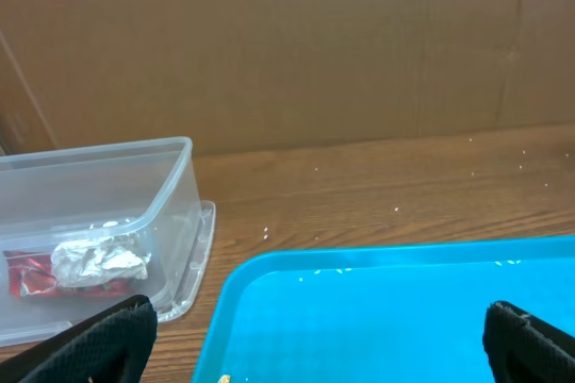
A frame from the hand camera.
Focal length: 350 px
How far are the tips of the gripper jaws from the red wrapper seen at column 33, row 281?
~0.309 meters
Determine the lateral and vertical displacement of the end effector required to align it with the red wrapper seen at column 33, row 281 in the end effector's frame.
left 0.241 meters, down 0.120 meters
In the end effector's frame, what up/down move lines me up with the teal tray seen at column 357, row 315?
down 0.152 meters
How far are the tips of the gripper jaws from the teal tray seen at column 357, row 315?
~0.214 meters
